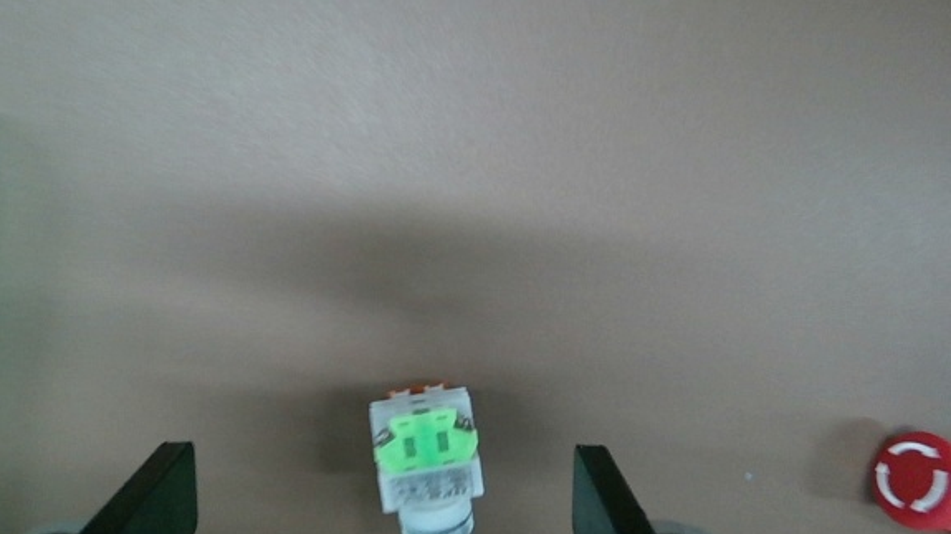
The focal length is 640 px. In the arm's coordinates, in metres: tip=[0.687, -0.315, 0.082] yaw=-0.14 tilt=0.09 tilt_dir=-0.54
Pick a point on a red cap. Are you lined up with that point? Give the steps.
Red cap: at (912, 467)
Going straight down, the gripper lands at: (382, 350)
Gap right in the image ~ 0.222 m
Gap up in the image ~ -0.061 m
Image right, in the arm's axes = (cos(yaw), sin(yaw)) = (cos(-0.14), sin(-0.14)) = (0.990, -0.140)
Image up, in the arm's axes = (-sin(yaw), cos(yaw)) = (0.140, 0.990)
Move = gap right * image right + gap up * image up = 0.222 * (0.990, -0.140) + (-0.061) * (0.140, 0.990) = (0.211, -0.091) m
New position = tip + move = (0.687, -0.315) + (0.211, -0.091) = (0.898, -0.406) m
Length of the move = sqrt(0.211**2 + (-0.091)**2) = 0.230 m
Lined up (within 0.02 m)? 0.230 >= 0.02, so no
